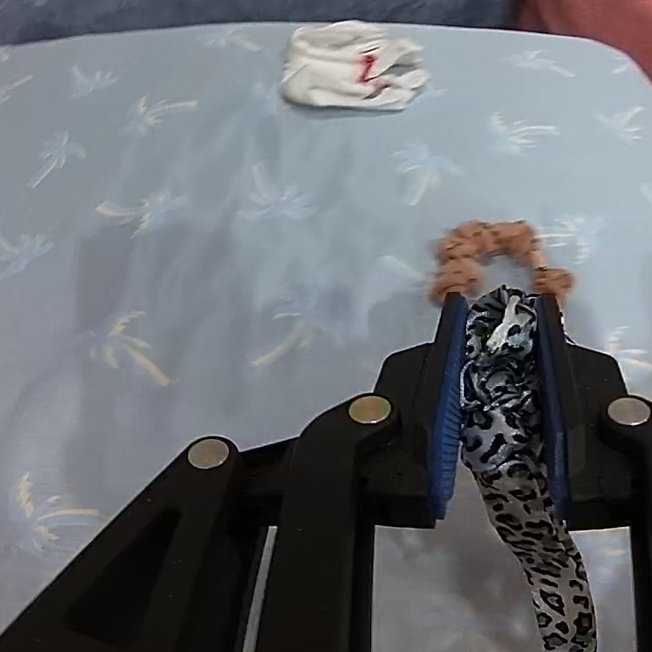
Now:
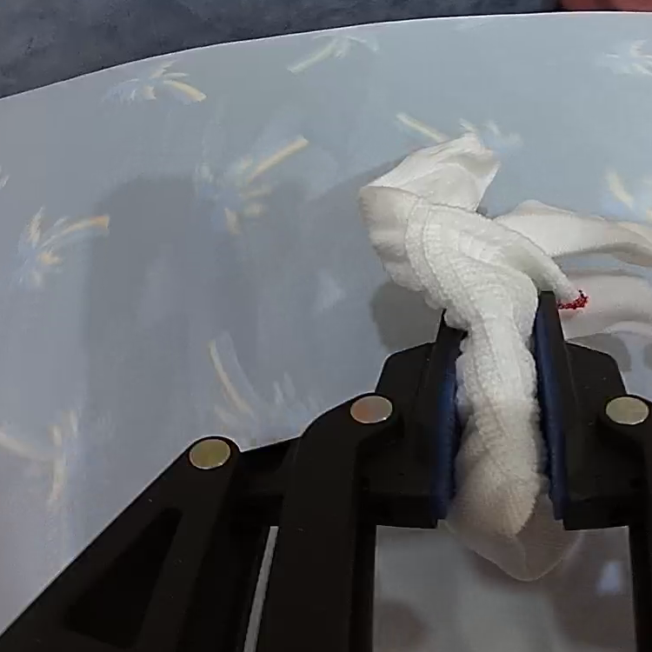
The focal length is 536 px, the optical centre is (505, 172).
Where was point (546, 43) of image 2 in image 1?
[474, 45]
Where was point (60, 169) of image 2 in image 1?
[160, 76]
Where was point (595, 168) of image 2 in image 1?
[486, 112]
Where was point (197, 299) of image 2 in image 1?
[249, 145]
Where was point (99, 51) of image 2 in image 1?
[171, 19]
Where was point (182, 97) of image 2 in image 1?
[245, 48]
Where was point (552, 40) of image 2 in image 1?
[479, 44]
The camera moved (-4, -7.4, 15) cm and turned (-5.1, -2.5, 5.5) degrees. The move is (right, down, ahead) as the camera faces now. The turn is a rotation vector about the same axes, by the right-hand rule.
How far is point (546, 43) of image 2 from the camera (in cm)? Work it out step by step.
Same point in image 1: (474, 45)
Lens distortion: small
With the camera's turn undone = (474, 45) rotated by (5.1, 2.5, -5.5) degrees = (482, -4)
Parallax in x = 482 - 546 = -64 px
Pixels from centre = 482 - 505 = -23 px
Depth = (focal length * move right - pixels from centre * move ahead) / parallax = (536 * (-4) - (-23) * 15) / (-64) = (-2144 - (-345)) / (-64) = -1799 / (-64) = 28.1 cm
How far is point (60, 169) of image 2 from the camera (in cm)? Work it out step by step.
Same point in image 1: (160, 76)
Lens distortion: too large to triangulate
Estimated depth: about 18.3 cm
